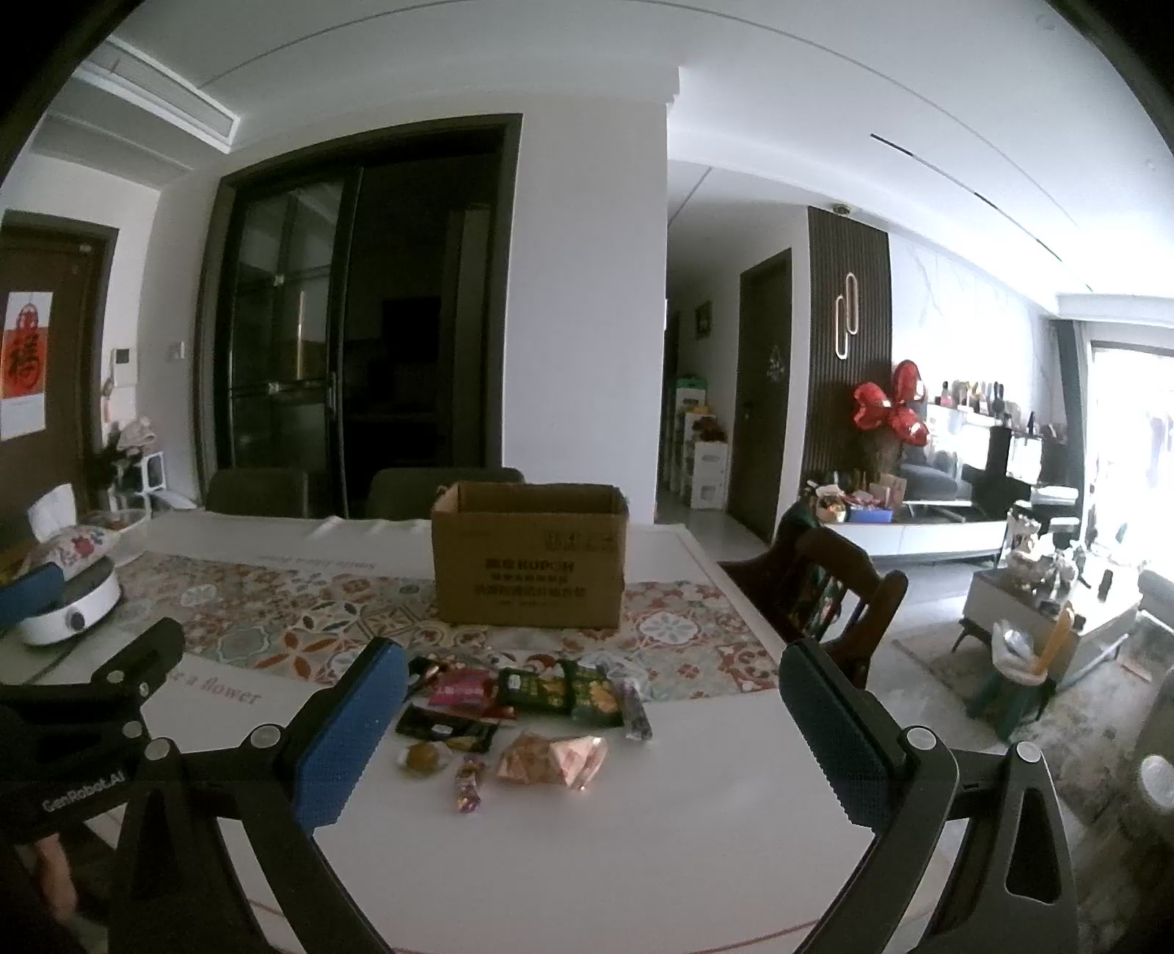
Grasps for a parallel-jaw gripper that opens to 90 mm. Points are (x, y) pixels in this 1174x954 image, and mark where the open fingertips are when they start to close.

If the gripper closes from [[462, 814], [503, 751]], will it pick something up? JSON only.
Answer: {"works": false, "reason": "slips"}

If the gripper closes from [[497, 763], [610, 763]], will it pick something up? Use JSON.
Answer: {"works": true}

